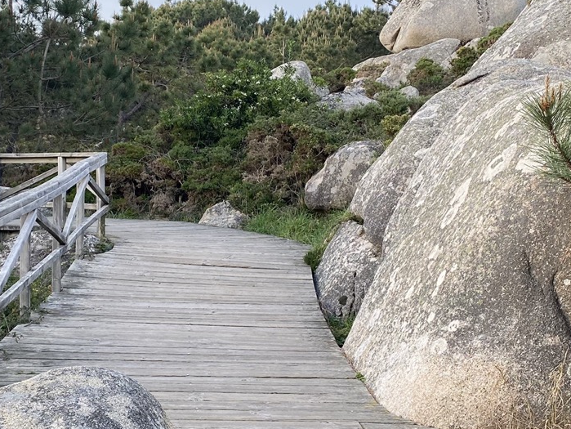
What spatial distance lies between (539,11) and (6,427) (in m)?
8.71

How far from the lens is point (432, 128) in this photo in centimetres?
864

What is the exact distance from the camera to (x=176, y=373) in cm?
547

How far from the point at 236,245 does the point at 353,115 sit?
4.87m

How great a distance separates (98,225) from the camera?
10.5 meters

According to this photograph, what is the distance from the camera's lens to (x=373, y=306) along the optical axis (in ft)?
18.6

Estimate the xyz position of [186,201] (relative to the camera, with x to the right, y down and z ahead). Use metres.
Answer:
(-1.63, -0.21, 14.39)

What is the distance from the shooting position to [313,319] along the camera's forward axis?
705 centimetres

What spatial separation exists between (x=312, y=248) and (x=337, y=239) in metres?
1.40

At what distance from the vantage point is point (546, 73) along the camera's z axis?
6549 millimetres

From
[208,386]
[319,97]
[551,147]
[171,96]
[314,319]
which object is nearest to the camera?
[551,147]

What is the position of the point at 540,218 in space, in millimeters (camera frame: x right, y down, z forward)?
(1285, 21, 4563)

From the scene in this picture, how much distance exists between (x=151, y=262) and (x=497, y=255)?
516cm

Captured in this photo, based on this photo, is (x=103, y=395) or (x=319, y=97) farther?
(x=319, y=97)

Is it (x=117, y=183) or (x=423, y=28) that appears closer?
(x=117, y=183)

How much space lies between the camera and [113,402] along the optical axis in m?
3.23

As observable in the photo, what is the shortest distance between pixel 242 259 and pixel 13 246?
13.1 feet

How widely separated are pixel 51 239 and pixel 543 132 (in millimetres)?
8127

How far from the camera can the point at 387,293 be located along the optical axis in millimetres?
5387

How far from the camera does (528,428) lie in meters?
4.28

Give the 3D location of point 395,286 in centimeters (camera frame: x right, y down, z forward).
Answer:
(65, 42, 526)

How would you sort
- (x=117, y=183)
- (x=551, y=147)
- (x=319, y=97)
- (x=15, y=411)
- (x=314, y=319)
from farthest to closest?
1. (x=319, y=97)
2. (x=117, y=183)
3. (x=314, y=319)
4. (x=551, y=147)
5. (x=15, y=411)

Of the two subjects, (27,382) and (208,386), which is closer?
(27,382)
